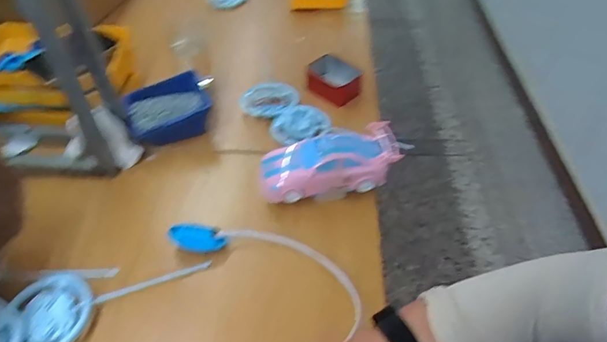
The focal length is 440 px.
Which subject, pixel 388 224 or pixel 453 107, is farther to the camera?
pixel 453 107

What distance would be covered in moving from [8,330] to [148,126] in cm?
36.1

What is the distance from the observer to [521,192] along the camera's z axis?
5.109ft

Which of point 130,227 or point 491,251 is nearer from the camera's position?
point 130,227

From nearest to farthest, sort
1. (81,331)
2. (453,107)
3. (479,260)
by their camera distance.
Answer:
(81,331), (479,260), (453,107)

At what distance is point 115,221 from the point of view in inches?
27.14

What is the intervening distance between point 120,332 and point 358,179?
0.382m

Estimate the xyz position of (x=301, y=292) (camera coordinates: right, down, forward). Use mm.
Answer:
(-3, 171, 622)

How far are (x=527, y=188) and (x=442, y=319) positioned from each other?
1397 millimetres

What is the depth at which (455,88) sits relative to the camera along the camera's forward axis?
175.7 cm

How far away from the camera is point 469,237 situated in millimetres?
1506

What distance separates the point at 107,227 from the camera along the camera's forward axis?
0.683 meters

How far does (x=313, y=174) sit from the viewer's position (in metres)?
0.643

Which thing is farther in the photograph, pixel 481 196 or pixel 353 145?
pixel 481 196

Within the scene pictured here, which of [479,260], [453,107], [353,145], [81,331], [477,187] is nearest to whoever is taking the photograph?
[81,331]

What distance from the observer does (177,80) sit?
0.809 metres

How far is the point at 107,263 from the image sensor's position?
0.654 m

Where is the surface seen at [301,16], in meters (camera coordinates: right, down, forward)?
(-0.006, -0.377, 1.083)

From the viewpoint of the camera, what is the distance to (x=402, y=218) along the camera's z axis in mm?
1572

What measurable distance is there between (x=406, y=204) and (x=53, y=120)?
116.7 centimetres

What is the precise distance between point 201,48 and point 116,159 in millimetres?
276

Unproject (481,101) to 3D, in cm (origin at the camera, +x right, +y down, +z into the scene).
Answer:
(67.8, -26.2, 168.5)

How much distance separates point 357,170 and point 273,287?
207 millimetres
